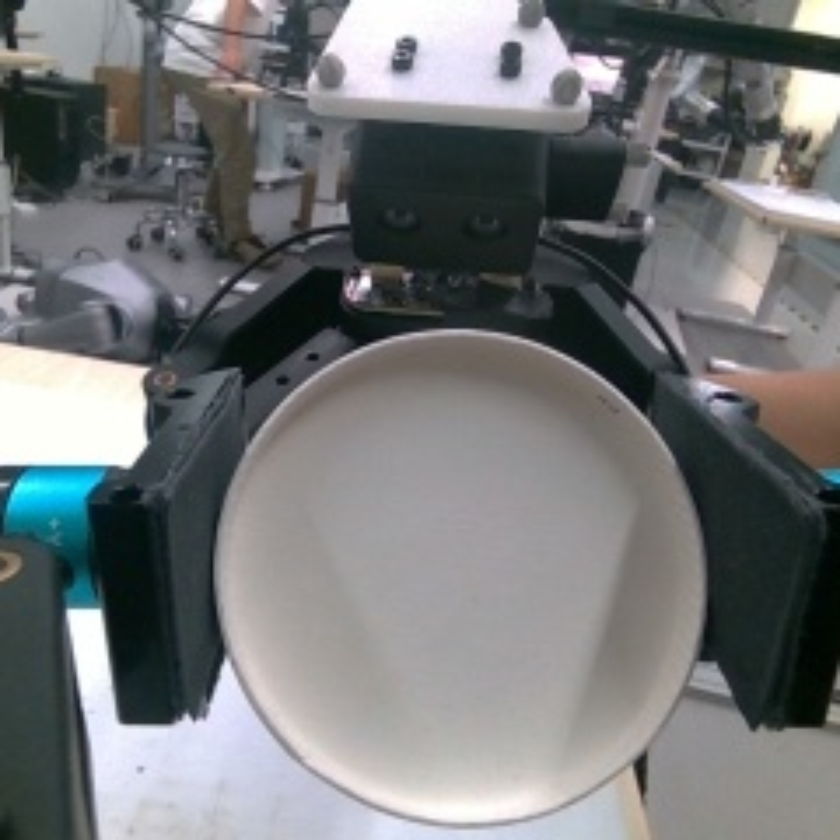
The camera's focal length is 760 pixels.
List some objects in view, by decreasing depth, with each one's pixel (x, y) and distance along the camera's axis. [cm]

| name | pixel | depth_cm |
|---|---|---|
| cardboard box | [124, 96] | 431.7 |
| office chair | [166, 225] | 331.9 |

